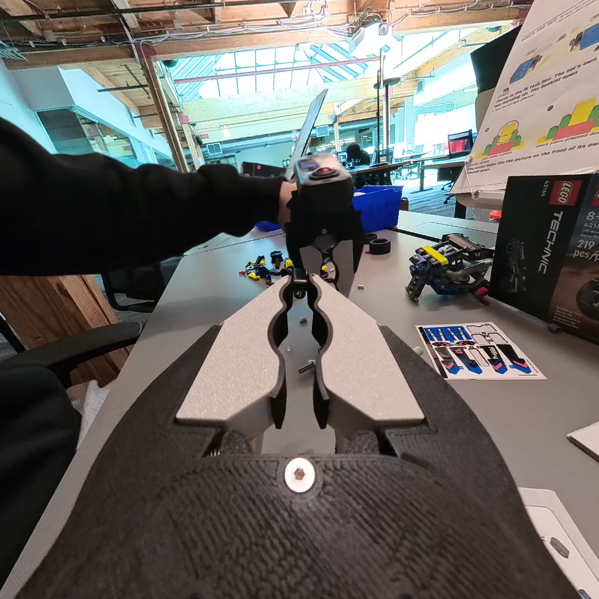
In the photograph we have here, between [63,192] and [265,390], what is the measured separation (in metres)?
0.347

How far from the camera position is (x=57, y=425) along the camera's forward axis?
0.261 m

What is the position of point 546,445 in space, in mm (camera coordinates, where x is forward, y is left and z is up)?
(161, -158, -93)

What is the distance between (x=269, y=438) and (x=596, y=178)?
326 millimetres

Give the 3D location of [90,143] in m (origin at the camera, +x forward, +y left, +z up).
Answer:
(4.443, 3.674, 2.739)

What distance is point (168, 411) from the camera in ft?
0.213

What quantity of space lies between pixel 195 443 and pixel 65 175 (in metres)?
0.356

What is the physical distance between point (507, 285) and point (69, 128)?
20.480ft

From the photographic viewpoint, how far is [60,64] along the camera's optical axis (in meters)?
3.653

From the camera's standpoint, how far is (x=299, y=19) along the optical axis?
13.488 ft

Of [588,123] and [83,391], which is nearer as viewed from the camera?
[588,123]

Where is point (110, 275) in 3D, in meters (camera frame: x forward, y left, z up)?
(1.465, 1.098, 0.137)

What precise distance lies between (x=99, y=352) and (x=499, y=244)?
62.2 cm

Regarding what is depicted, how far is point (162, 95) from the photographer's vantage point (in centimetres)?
420.0

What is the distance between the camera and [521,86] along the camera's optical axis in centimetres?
36.8

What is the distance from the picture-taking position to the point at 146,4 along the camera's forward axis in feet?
12.033

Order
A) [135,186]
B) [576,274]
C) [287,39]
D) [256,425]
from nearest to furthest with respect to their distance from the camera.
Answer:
[256,425]
[576,274]
[135,186]
[287,39]

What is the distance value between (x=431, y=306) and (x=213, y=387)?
320 mm

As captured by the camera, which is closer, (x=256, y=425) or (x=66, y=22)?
(x=256, y=425)

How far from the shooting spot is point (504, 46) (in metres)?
1.365

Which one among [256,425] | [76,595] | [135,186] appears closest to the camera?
[76,595]

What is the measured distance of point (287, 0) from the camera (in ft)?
11.357
